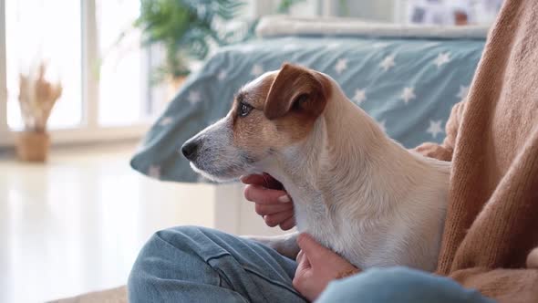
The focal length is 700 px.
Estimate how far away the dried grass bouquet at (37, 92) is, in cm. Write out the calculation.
Endpoints: (41, 61), (38, 131)
Actual span ≈ 36.8 cm
Span in the image = √((41 - 38)² + (131 - 61)²) = 70 px
Distance = focal length · actual span / span in the image = 700 · 36.8 / 70 = 368.0 cm
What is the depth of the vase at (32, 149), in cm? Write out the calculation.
Endpoints: (16, 147), (49, 147)
Actual span ≈ 17.0 cm
Span in the image = 49 - 16 = 33 px
Distance = focal length · actual span / span in the image = 700 · 17.0 / 33 = 360.6 cm
